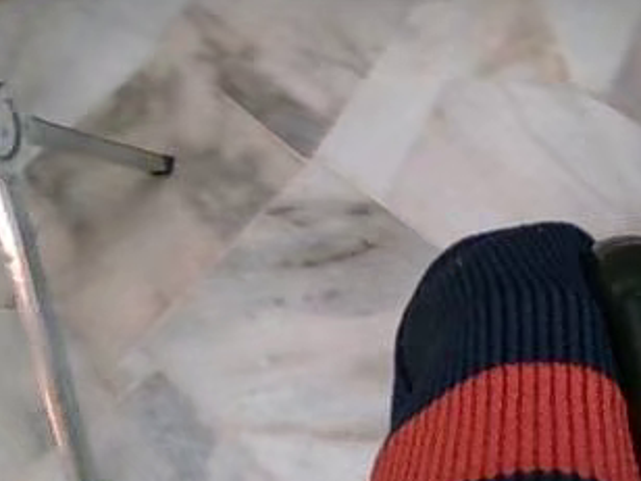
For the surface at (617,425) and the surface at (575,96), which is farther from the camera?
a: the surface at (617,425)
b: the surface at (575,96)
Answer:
b
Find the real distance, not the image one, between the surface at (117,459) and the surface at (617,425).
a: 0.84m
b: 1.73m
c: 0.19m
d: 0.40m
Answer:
a
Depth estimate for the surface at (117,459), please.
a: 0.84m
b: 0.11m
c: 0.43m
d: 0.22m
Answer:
a
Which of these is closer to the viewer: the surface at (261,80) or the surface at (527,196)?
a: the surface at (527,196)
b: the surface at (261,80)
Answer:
a
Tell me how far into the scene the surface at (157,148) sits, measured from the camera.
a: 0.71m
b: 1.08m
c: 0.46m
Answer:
b
